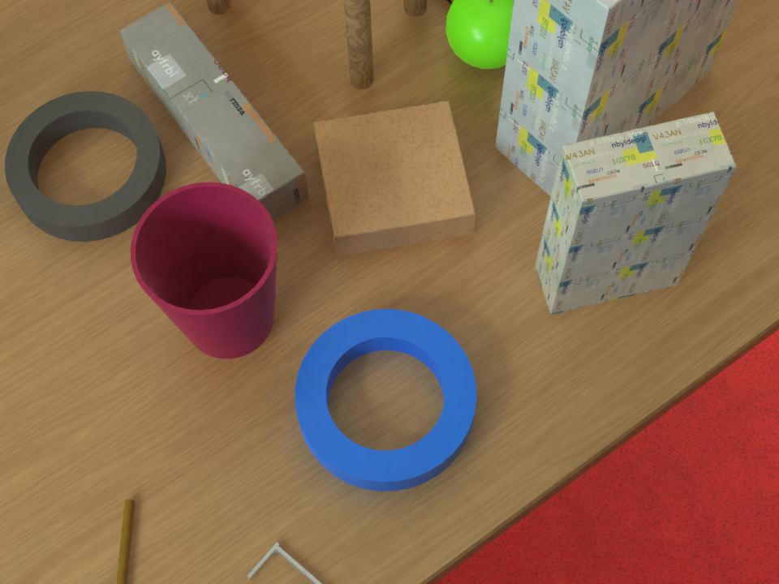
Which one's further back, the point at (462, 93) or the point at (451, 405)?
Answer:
The farther one is the point at (462, 93).
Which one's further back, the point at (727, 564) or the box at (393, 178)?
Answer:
The farther one is the point at (727, 564).
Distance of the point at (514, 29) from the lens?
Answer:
It's 73 centimetres away.
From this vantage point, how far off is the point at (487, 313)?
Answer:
I'd estimate 81 centimetres.
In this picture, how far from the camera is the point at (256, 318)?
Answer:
I'd say 74 centimetres.
